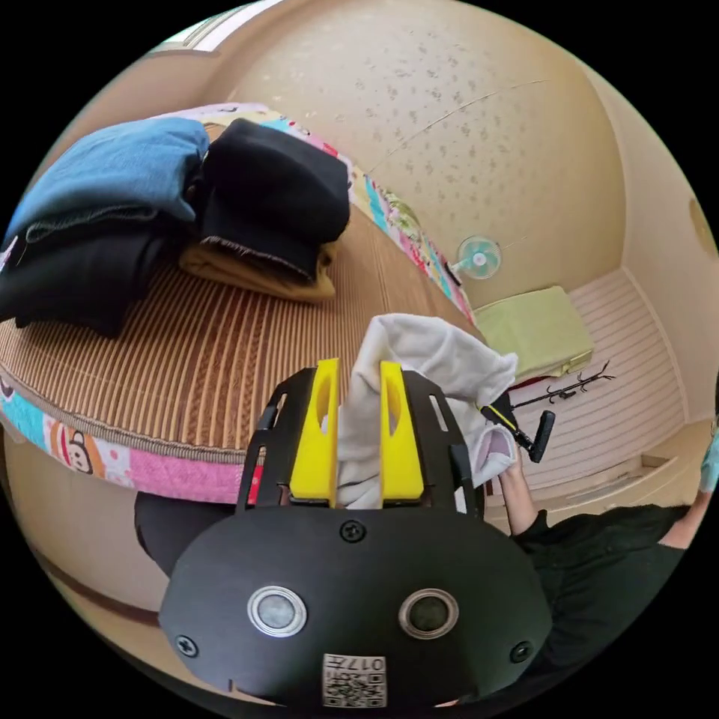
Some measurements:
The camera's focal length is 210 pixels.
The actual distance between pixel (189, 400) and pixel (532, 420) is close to 305 centimetres.
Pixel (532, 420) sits 208 centimetres from the camera.
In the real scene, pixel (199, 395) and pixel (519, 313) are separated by 285 centimetres, point to point.
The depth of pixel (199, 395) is 17 centimetres.
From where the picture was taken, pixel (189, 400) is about 16 centimetres away.
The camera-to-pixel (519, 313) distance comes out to 206 centimetres.
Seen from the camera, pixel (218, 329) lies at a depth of 21 centimetres.
